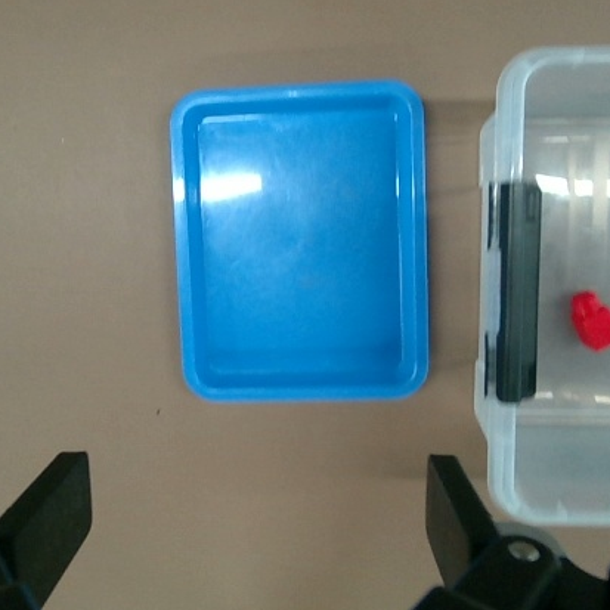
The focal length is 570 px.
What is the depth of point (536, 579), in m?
0.096
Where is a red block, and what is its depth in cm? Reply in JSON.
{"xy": [593, 318], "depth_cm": 58.3}
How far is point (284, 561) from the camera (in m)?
0.665
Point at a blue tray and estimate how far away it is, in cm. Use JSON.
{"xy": [300, 220], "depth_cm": 62.8}
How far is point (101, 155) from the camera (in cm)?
63.4
